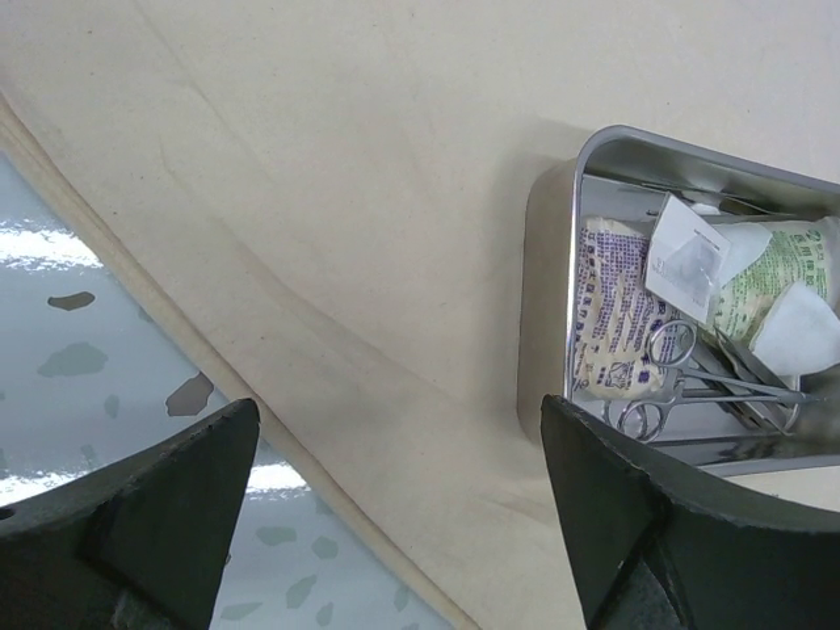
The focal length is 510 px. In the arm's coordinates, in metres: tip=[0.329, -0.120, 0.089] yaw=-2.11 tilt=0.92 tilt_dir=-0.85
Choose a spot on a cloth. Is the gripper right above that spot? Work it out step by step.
Cloth: at (302, 176)
Going straight down, the gripper lands at: (342, 380)
Error right in the picture ≈ -0.018 m
Error up in the picture ≈ 0.084 m
Picture right, in the arm's axes = (cos(yaw), sin(yaw)) = (cos(-2.11), sin(-2.11)) = (-0.513, -0.858)
Picture up, in the arm's axes = (-sin(yaw), cos(yaw)) = (0.858, -0.513)
Move = error right · picture right + error up · picture up = -0.018 · (-0.513, -0.858) + 0.084 · (0.858, -0.513) = (0.081, -0.028) m
Goal = tip + move = (0.329, -0.120) + (0.081, -0.028) = (0.410, -0.148) m
Distance to move = √(0.081² + (-0.028)²) = 0.086 m
Lined up (within 0.02 m)? 0.086 ≥ 0.02, so no
